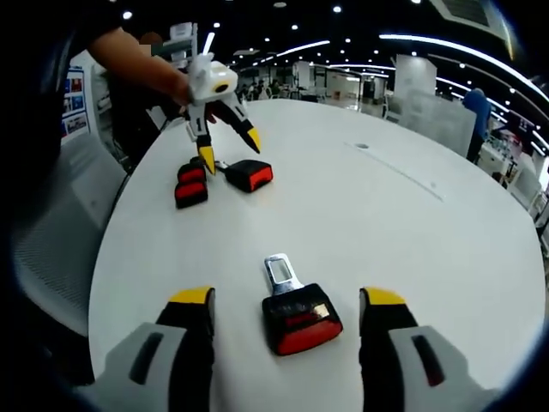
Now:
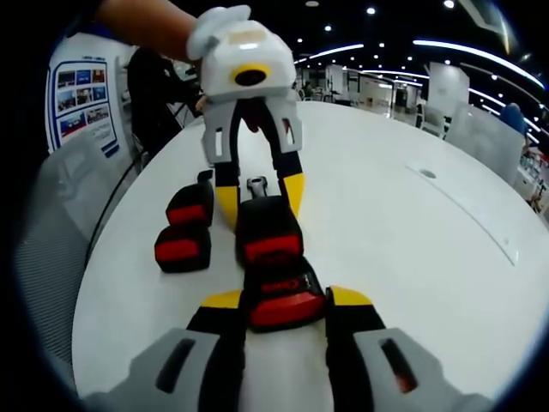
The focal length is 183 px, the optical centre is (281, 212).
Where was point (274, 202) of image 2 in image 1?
[244, 162]
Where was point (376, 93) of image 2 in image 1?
[343, 86]
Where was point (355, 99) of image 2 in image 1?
[322, 93]
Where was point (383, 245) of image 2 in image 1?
[313, 182]
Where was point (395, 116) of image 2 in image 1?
[362, 107]
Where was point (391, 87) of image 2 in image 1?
[359, 79]
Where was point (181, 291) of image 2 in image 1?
[191, 214]
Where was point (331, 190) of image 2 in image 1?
[282, 159]
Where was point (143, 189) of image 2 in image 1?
[145, 174]
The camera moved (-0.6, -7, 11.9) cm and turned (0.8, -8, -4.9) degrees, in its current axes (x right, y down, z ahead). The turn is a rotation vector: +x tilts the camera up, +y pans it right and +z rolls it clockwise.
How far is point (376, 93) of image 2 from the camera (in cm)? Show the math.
In image 1: (343, 86)
Lens distortion: too large to triangulate
Depth ≈ 438.9 cm
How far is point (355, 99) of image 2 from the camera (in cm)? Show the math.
In image 1: (322, 93)
Lens distortion: too large to triangulate
Depth ≈ 474.6 cm
